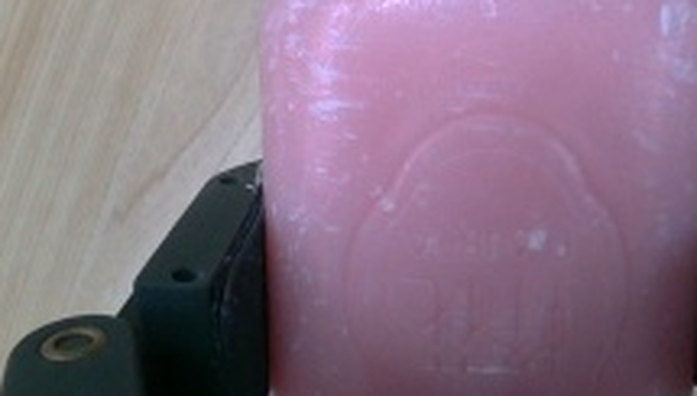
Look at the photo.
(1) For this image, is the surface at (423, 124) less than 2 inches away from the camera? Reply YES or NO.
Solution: NO.
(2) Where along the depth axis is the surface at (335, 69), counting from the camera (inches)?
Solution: 3.0 inches.
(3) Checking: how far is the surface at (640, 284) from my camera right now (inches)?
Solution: 2.9 inches.
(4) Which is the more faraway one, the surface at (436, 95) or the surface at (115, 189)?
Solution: The surface at (115, 189).
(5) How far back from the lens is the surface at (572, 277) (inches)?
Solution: 2.9 inches.
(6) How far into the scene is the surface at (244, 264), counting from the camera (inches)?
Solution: 3.1 inches.
